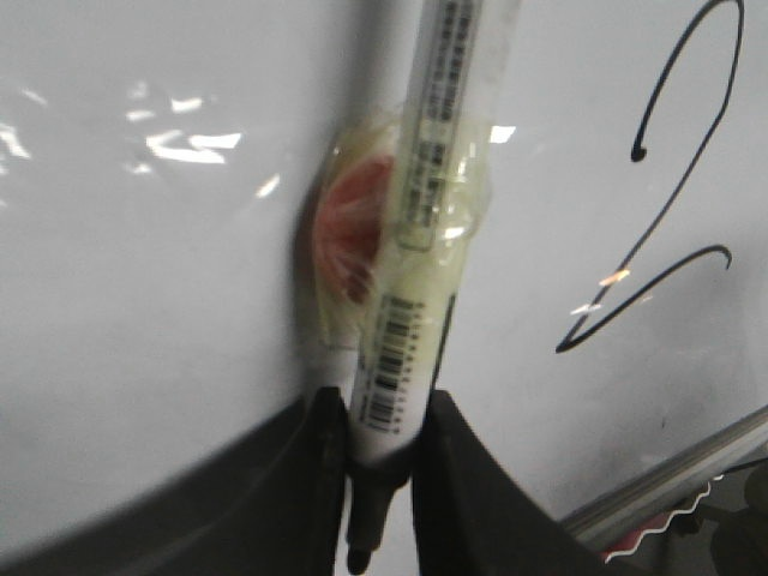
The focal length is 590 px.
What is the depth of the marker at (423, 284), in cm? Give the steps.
Physical span: about 1.5 cm
Endpoints: (373, 274), (456, 291)
Apparent span = sqrt((456 - 373)^2 + (291 - 274)^2) = 85 px
Depth = focal length * physical span / apparent span = 590 * 1.5 / 85 = 10.4 cm
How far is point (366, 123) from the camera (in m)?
0.11
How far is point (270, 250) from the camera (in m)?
0.11
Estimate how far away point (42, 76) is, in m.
0.08
